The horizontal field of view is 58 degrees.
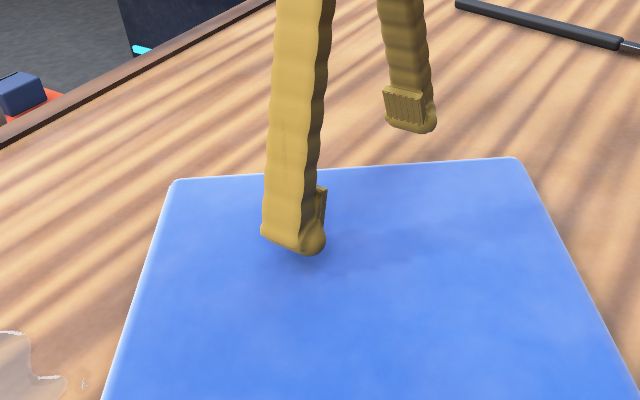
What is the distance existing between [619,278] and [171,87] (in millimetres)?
475

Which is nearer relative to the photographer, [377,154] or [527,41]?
[377,154]

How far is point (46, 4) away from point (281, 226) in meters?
4.052

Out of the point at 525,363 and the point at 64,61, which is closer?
the point at 525,363

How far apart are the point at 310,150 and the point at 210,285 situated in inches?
4.31

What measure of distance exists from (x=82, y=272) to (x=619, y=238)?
376mm

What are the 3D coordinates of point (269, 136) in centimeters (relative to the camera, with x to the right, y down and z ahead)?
(-2.9, -3.6, 33.2)

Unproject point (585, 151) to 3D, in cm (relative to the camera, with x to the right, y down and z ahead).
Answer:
(22.2, -4.0, 48.3)

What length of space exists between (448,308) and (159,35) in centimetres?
269.3

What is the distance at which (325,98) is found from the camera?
58.8 centimetres

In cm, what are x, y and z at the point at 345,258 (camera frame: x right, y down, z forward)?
(1.6, 3.8, 37.1)

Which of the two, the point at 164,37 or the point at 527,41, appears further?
the point at 164,37

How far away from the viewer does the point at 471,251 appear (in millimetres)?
368

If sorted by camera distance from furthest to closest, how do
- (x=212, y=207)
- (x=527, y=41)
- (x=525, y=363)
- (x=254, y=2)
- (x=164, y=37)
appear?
(x=164, y=37) → (x=254, y=2) → (x=527, y=41) → (x=212, y=207) → (x=525, y=363)

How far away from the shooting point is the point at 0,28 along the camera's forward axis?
3.465 m

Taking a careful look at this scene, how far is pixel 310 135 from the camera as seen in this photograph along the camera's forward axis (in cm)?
32.0

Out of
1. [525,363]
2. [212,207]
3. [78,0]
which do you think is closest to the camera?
[525,363]

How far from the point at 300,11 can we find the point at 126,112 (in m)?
0.353

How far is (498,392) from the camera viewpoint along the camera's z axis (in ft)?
0.945

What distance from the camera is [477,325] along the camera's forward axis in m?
0.322

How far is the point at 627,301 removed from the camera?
1.164 feet

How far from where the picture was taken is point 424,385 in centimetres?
29.4

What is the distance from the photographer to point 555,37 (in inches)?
26.16
